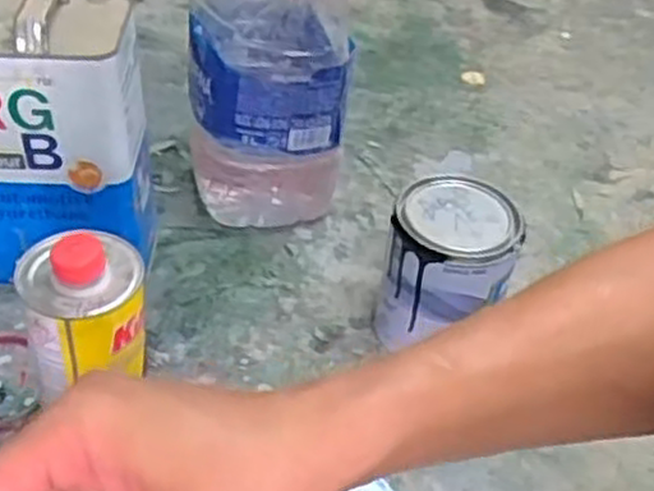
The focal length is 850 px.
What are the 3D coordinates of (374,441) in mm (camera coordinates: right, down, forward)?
(17, 68, 295)

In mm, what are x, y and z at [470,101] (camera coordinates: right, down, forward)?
(176, -176, 1058)

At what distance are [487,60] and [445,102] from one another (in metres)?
0.127

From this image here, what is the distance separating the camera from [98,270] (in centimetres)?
55.2

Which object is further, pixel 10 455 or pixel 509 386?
pixel 509 386

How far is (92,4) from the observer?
26.86 inches

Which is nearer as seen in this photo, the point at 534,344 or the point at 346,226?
the point at 534,344

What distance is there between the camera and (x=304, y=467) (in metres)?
0.286

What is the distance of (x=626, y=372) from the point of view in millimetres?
327

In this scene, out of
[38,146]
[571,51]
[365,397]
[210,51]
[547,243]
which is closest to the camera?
[365,397]

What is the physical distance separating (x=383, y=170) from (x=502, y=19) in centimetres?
41.5

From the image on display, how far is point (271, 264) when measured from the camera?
2.700 ft

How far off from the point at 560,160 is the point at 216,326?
1.517 ft

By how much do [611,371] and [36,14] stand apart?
497 millimetres

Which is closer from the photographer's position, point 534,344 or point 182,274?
point 534,344

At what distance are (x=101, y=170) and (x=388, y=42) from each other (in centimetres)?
57.4

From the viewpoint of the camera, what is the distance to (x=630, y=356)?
12.90 inches

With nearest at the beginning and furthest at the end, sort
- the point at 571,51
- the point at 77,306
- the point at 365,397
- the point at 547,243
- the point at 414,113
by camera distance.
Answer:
1. the point at 365,397
2. the point at 77,306
3. the point at 547,243
4. the point at 414,113
5. the point at 571,51

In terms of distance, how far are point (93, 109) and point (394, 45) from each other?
592 mm

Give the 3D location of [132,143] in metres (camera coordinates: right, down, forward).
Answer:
(-0.158, -0.082, 0.689)

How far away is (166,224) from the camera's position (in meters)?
0.842

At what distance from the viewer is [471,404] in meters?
0.309

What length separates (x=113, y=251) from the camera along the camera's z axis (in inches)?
22.91
